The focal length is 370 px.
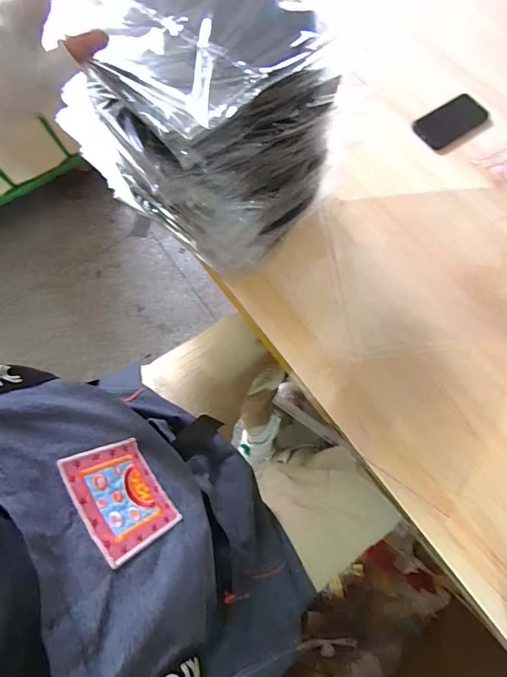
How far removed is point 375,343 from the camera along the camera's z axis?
56.2 centimetres

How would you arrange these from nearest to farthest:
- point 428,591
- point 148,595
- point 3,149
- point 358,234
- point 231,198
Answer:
point 148,595 < point 231,198 < point 358,234 < point 428,591 < point 3,149

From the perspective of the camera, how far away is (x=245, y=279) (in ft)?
1.95

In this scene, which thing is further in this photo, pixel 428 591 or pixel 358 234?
pixel 428 591

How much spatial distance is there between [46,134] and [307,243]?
4.057 feet

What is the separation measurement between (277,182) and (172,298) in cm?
108.7

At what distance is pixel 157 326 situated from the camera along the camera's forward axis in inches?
57.25

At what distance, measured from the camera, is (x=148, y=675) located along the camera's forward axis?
229mm

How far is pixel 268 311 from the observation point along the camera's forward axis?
1.925 ft

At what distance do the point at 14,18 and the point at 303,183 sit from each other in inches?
12.31

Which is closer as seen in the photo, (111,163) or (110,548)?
(110,548)

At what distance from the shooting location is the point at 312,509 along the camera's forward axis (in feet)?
1.80

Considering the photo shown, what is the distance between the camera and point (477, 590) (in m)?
0.46

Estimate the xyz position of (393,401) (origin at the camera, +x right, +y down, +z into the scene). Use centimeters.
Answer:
(21.2, 9.3, 54.6)

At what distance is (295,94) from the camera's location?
383mm

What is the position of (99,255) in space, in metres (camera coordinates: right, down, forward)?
(-0.608, -0.339, 1.555)

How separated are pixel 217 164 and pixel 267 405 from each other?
0.57 m

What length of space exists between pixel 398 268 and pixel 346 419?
0.26m

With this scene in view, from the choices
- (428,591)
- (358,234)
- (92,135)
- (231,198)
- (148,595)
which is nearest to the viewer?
(148,595)

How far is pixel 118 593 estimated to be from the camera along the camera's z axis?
24.8 cm

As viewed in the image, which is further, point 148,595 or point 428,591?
point 428,591

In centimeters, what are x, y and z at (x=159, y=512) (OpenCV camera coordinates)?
(-7.4, 14.0, 31.5)

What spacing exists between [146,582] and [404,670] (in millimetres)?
1057
